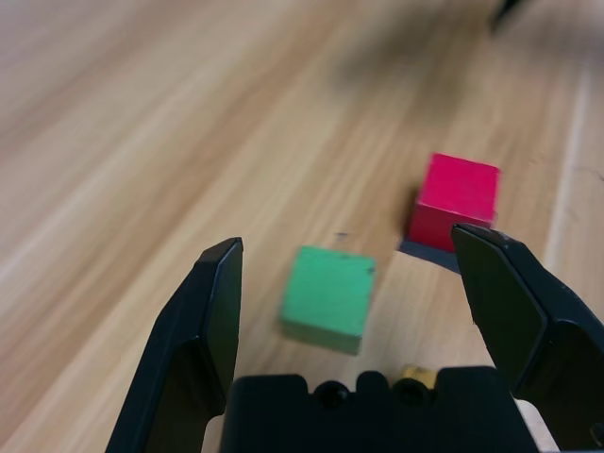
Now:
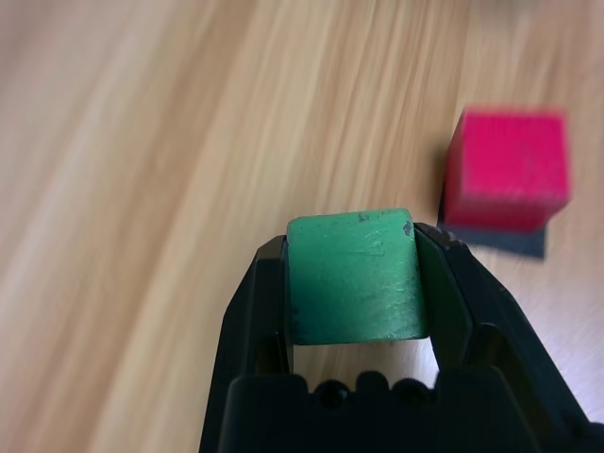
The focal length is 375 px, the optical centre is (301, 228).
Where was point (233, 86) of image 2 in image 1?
[270, 115]
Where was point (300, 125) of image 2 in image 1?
[314, 152]
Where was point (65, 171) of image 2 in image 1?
[125, 147]
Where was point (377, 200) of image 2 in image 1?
[359, 214]
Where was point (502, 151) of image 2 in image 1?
[453, 183]
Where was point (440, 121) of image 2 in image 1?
[420, 169]
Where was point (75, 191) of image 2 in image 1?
[128, 162]
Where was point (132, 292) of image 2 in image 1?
[151, 241]
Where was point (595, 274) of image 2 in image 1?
hidden
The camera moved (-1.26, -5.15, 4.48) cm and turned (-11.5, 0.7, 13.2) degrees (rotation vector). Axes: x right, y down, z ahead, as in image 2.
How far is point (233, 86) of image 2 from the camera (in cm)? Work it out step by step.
In image 1: (270, 115)
Lens distortion: small
With the camera's turn undone = (270, 115) rotated by (11.5, -0.7, -13.2) degrees = (226, 39)
Parallax in y = 39 − 86 = -47 px
Pixels from centre = 39 − 228 = -189 px
Depth = (focal length × move down − pixels from centre × move ahead) / parallax = (375 × (-5.15) − (-189) × 4.48) / (-47) = (-1931.25 − (-846.72)) / (-47) = -1084.53 / (-47) = 23.1 cm
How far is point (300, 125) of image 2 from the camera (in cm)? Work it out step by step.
In image 1: (314, 152)
Lens distortion: small
With the camera's turn undone = (314, 152) rotated by (11.5, -0.7, -13.2) degrees = (282, 69)
Parallax in y = 69 − 125 = -56 px
Pixels from centre = 69 − 228 = -159 px
Depth = (focal length × move down − pixels from centre × move ahead) / parallax = (375 × (-5.15) − (-159) × 4.48) / (-56) = (-1931.25 − (-712.32)) / (-56) = -1218.93 / (-56) = 21.8 cm
